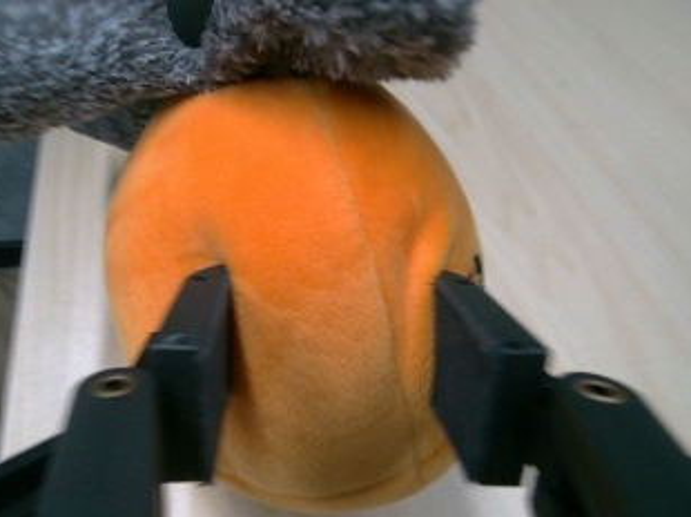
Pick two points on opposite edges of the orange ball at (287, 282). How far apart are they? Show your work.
Physical size: about 8.3 cm
Edge pixels: (261, 499), (311, 83)
Size in pixels = sqrt((311 - 261)^2 + (499 - 83)^2) = 419 px
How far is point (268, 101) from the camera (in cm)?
9.3
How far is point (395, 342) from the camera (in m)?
0.09
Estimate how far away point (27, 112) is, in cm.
12.9
